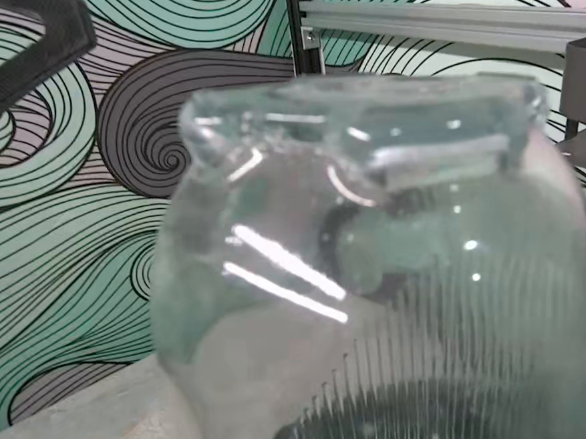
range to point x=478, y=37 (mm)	416
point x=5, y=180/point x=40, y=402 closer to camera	point x=5, y=180
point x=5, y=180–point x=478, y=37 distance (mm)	547
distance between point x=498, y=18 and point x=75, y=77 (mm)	486
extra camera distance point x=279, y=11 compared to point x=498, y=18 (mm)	298
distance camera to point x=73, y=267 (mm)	659
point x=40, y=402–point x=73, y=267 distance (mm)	182
